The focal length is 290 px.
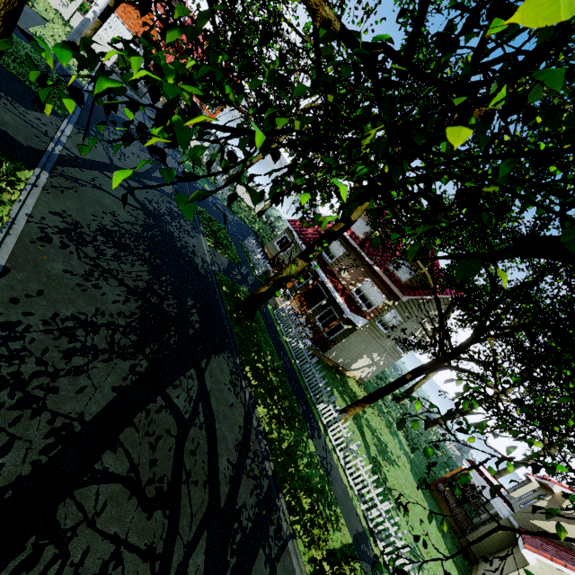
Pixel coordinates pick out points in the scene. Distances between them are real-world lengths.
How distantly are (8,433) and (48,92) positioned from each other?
4.38 m

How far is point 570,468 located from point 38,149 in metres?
13.3

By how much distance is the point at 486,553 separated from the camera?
1644cm

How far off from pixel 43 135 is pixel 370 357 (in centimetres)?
2045

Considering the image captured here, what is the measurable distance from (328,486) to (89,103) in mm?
20187

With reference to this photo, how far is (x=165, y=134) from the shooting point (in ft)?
8.11

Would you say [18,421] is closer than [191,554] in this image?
Yes

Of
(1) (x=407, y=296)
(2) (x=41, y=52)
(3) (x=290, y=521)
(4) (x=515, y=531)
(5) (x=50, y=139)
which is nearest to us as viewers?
(2) (x=41, y=52)

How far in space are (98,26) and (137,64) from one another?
75.0ft

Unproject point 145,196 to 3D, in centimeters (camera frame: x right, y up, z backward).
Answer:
(-631, 406, -1281)

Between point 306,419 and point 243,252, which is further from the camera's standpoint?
point 243,252

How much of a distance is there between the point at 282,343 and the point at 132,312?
8447 millimetres

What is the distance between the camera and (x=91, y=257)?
24.3 ft

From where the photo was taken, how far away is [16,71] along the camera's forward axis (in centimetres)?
1028

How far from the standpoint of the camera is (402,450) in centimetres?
2041

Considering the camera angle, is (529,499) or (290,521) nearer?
(290,521)

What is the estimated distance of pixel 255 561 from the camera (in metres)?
5.68

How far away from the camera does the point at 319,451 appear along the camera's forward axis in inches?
411

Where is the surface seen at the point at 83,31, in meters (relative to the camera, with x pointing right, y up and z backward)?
(-8.09, 10.12, -11.38)

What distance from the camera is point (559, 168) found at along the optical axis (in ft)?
17.4

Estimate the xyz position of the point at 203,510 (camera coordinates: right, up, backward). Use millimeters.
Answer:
(-1594, -4238, -5457)

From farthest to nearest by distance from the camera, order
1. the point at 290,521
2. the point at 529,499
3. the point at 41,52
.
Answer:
the point at 529,499 > the point at 290,521 > the point at 41,52

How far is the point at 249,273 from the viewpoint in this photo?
17.9 metres
